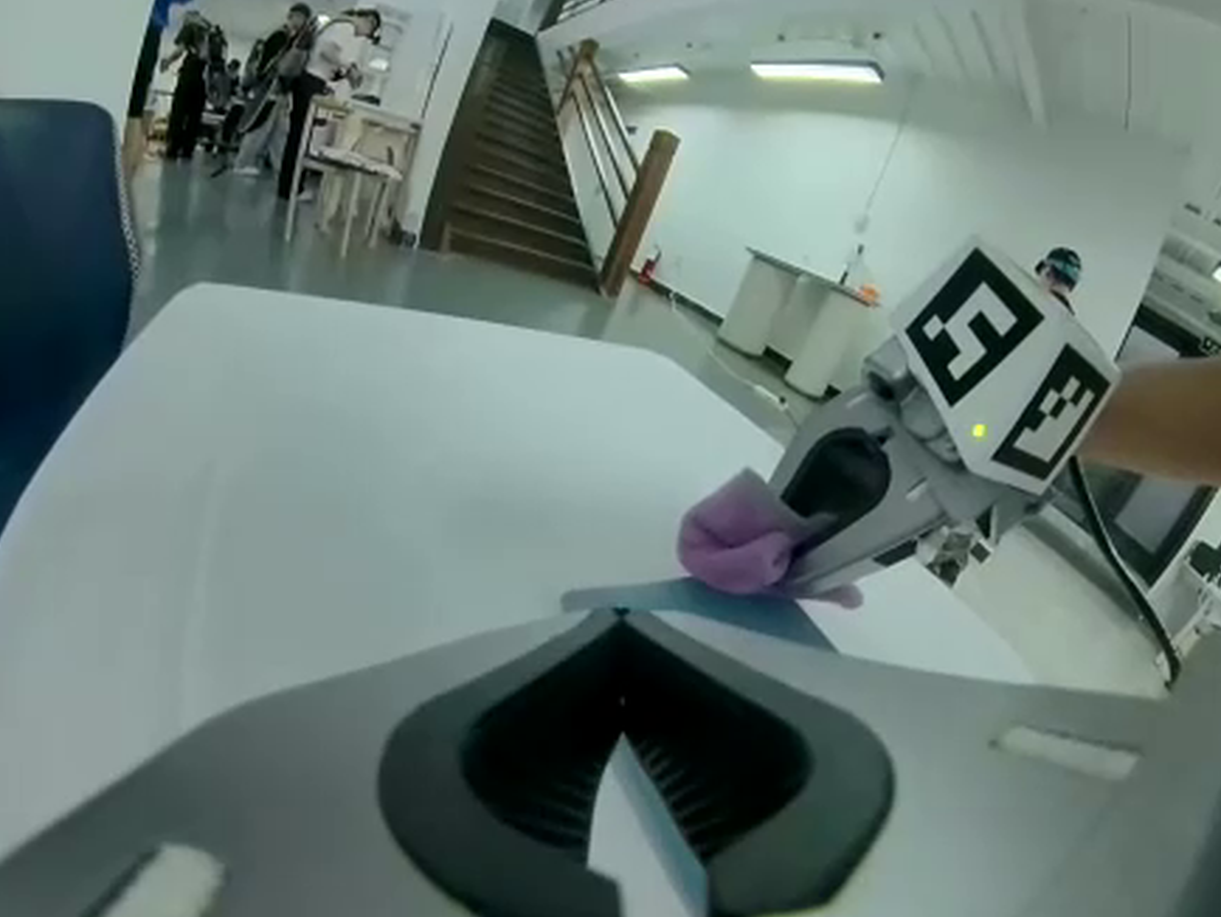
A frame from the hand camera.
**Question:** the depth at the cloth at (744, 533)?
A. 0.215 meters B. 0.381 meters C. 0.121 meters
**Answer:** A

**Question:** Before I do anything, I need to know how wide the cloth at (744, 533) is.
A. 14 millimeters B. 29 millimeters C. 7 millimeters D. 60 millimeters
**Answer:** D

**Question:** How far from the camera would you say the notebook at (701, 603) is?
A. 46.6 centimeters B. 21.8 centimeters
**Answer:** B

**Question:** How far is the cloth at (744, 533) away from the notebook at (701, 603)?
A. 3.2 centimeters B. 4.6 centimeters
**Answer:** B

